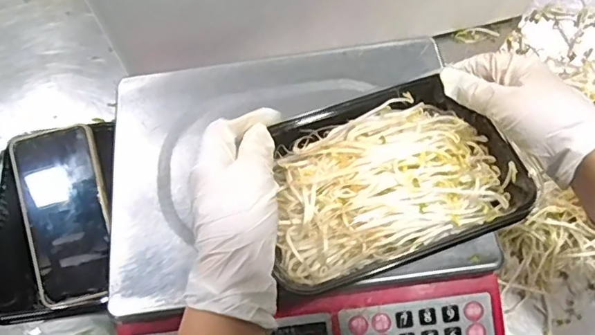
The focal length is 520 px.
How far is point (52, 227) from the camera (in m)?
0.481
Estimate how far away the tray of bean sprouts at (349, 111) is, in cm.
35.6
